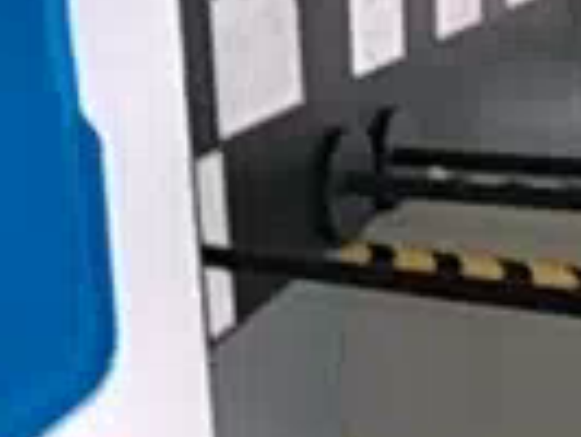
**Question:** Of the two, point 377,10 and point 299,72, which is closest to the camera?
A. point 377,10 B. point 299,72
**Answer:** B. point 299,72

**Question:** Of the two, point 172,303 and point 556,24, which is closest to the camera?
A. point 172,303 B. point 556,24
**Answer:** A. point 172,303

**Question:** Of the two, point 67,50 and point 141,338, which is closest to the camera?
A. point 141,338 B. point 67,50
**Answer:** B. point 67,50

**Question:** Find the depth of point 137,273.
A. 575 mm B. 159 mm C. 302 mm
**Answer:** A. 575 mm

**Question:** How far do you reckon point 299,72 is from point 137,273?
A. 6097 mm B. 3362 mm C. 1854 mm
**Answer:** C. 1854 mm

